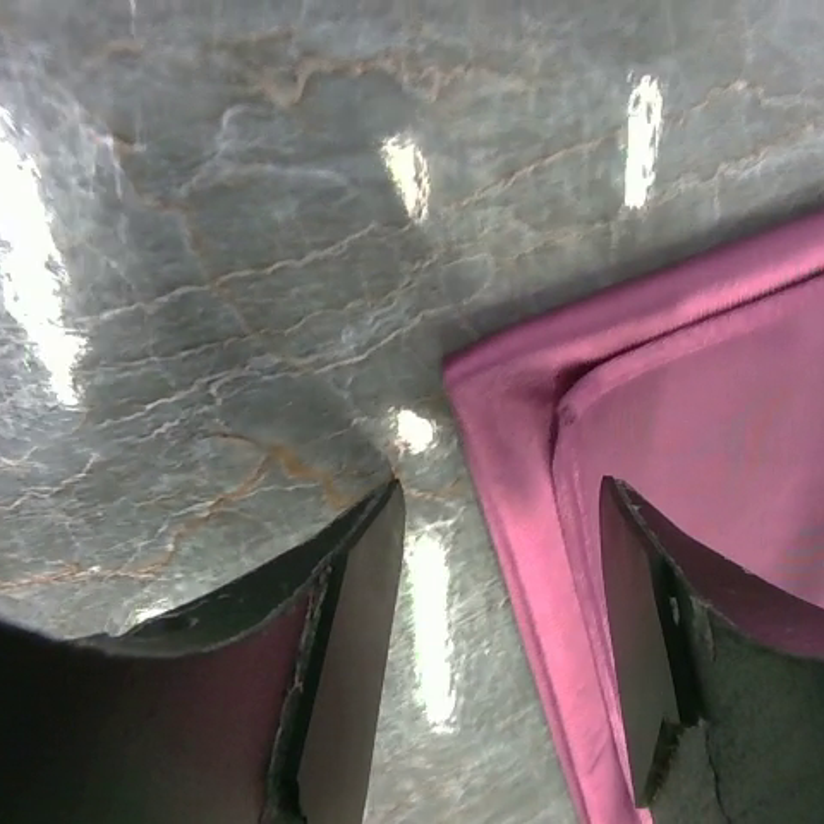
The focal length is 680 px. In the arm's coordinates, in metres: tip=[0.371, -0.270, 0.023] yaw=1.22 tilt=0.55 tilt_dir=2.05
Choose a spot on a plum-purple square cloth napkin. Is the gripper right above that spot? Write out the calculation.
Plum-purple square cloth napkin: pixel (819, 393)
Where the gripper would land: (484, 476)
Gap right in the image ~ 0.103 m
Gap up in the image ~ 0.001 m
Image right, in the arm's axes = (cos(yaw), sin(yaw)) = (cos(1.22), sin(1.22)) = (0.344, 0.939)
Image up, in the arm's axes = (-sin(yaw), cos(yaw)) = (-0.939, 0.344)
Move = gap right * image right + gap up * image up = 0.103 * (0.344, 0.939) + 0.001 * (-0.939, 0.344) = (0.034, 0.097) m
Target = tip + move = (0.371, -0.270) + (0.034, 0.097) = (0.405, -0.173) m
Length of the move = sqrt(0.034**2 + 0.097**2) = 0.103 m
Lined up (within 0.02 m)? 0.103 >= 0.02, so no
